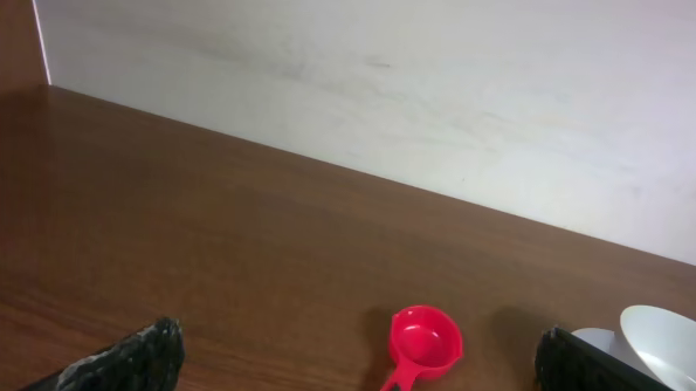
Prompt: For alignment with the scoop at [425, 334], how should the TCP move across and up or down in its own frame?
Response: Right 0.050 metres, down 0.165 metres.

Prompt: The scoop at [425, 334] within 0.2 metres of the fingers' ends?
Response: No.

